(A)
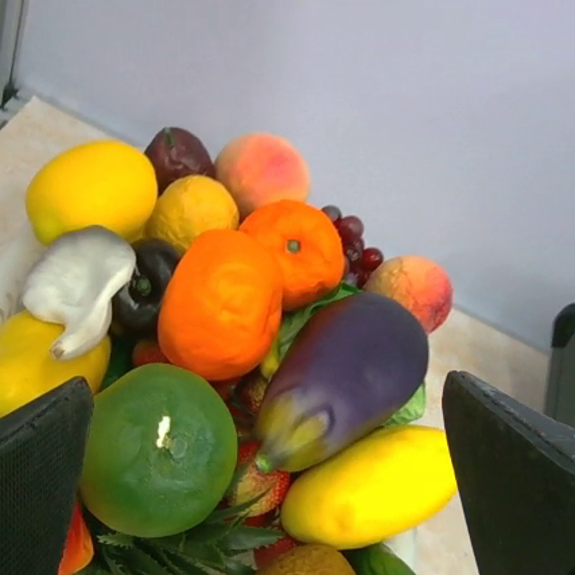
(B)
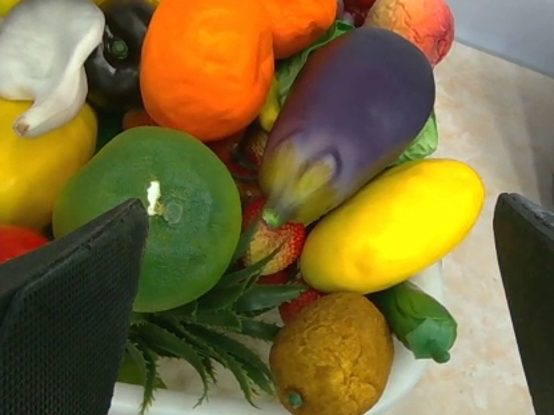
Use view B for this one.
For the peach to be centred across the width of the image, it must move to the left.
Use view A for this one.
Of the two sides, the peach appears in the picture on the right.
